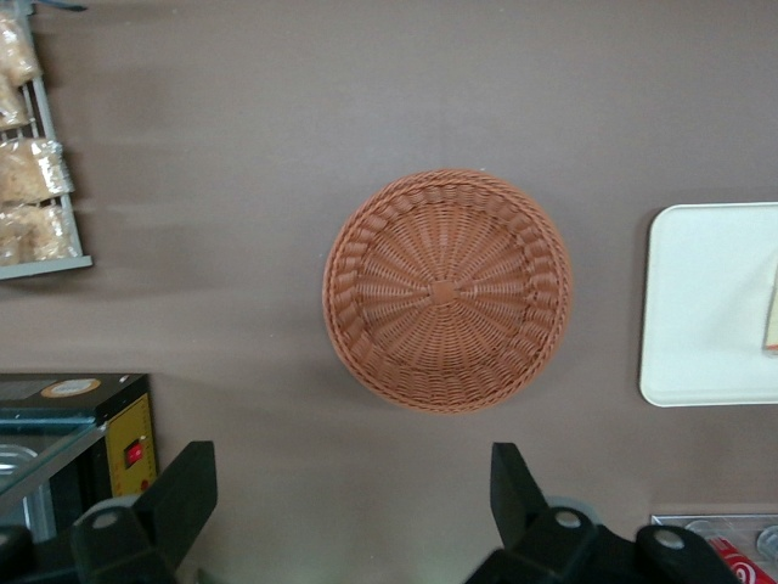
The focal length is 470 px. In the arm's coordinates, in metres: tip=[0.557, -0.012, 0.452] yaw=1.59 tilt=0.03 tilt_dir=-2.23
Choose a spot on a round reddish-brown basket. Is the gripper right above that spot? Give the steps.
Round reddish-brown basket: at (446, 274)
Spot straight below the gripper: (388, 287)
Gap right in the image ≈ 0.074 m
Gap up in the image ≈ 0.017 m
Image right, in the arm's axes = (cos(yaw), sin(yaw)) = (cos(1.59), sin(1.59)) = (-0.019, 1.000)
Image up, in the arm's axes = (-sin(yaw), cos(yaw)) = (-1.000, -0.019)
Move = gap right × image right + gap up × image up = 0.074 × (-0.019, 1.000) + 0.017 × (-1.000, -0.019) = (-0.018, 0.074) m
New position = tip + move = (0.557, -0.012) + (-0.018, 0.074) = (0.539, 0.062) m
Distance to move = √((-0.018)² + 0.074²) = 0.076 m
Lined up (within 0.02 m)? 0.076 ≥ 0.02, so no
